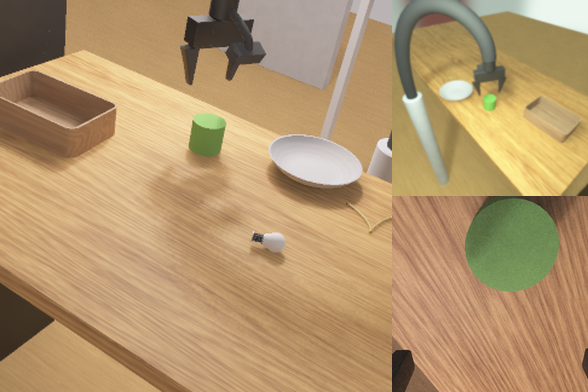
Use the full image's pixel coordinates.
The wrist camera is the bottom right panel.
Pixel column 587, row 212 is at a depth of 17.5 cm.
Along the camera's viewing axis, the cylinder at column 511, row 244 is 13.2 cm out.
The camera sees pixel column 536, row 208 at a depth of 12.2 cm.
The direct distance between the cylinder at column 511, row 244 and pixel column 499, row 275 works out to 2.2 cm.
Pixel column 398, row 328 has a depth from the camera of 23.2 cm.
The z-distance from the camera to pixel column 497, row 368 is 26.0 cm.
